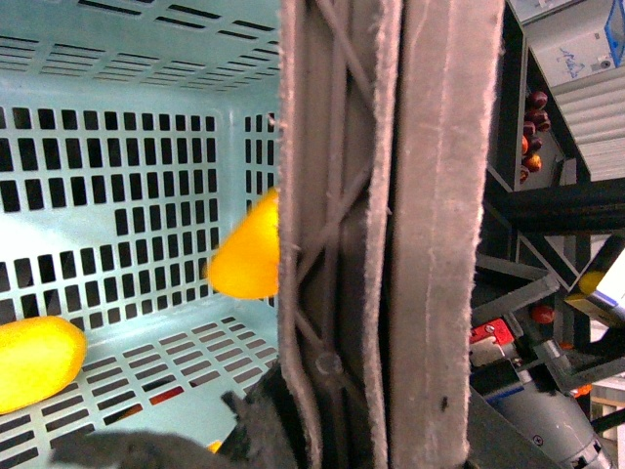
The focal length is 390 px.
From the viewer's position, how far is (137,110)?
292mm

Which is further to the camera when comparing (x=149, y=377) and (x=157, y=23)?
(x=149, y=377)

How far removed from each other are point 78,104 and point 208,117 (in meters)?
0.099

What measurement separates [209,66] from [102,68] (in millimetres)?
65

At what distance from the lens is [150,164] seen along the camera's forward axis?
12.31 inches

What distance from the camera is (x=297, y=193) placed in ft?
0.250

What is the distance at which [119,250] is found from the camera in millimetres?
313

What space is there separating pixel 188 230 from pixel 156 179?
0.054 metres

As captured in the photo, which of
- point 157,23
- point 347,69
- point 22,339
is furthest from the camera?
point 22,339

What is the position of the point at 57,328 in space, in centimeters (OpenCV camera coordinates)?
(-17.7, 6.1, 26.7)

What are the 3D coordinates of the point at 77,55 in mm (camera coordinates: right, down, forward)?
(-127, -100, 210)

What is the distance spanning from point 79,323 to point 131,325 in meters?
0.040

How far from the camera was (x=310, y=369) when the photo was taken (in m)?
0.078

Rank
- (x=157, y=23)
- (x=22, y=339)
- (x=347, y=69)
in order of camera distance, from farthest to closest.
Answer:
(x=22, y=339), (x=157, y=23), (x=347, y=69)

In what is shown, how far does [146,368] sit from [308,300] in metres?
0.272

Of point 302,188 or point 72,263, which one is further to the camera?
point 72,263

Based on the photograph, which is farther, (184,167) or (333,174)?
(184,167)

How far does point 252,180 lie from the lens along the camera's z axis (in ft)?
1.106

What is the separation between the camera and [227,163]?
350mm

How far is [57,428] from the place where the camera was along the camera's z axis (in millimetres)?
244

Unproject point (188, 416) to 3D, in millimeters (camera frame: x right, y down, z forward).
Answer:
(-82, 118, 258)

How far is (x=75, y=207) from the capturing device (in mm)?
284

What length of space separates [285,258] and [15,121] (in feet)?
0.863
